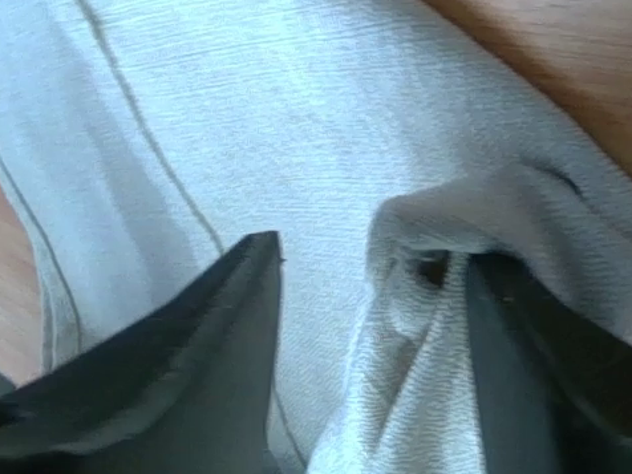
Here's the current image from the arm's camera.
Estimate the distance from the camera to pixel (55, 254). Give it in cm. Roughly is fine.

approx. 32 cm

From the camera's point of view, which is nearer: pixel (371, 145) or pixel (568, 162)?

pixel (568, 162)

How far off is pixel (235, 256) from whoever took this picture? Give it in cm. Roughly is fine.

approx. 14 cm

How far away from the viewer does pixel (623, 379) sit? Give it in cm. Roughly is fine.

approx. 8 cm

